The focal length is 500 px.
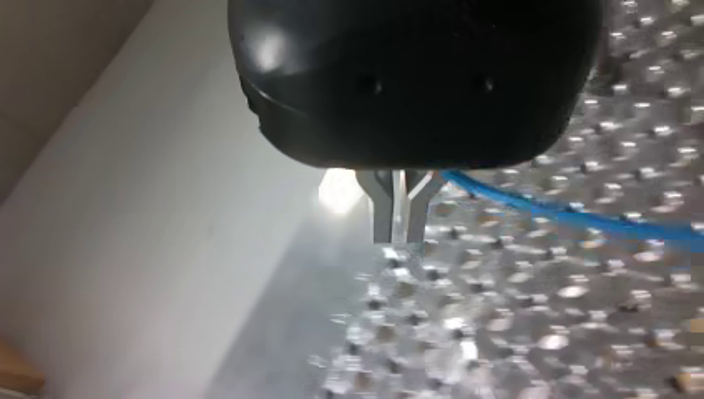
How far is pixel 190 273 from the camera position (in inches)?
10.96

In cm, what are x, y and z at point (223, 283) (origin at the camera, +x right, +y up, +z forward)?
(-7.0, -3.5, 26.3)

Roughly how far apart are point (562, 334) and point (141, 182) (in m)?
0.286

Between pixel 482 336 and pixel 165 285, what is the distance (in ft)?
0.593

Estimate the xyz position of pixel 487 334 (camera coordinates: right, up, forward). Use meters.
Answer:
(0.048, -0.044, 0.188)

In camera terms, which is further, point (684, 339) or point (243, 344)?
point (243, 344)

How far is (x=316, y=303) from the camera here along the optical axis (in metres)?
0.229

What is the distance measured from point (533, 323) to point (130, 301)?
220mm

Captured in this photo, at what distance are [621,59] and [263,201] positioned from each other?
19.0 cm

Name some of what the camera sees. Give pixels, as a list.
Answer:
- blue cable [573, 218]

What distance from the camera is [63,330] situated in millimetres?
303

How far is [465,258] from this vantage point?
8.20 inches

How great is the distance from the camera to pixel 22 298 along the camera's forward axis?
341 mm

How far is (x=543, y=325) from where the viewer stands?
181 mm

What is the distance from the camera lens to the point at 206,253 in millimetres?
281

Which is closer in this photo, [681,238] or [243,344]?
[681,238]

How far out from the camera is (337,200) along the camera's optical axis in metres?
0.256

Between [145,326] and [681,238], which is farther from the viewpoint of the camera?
[145,326]
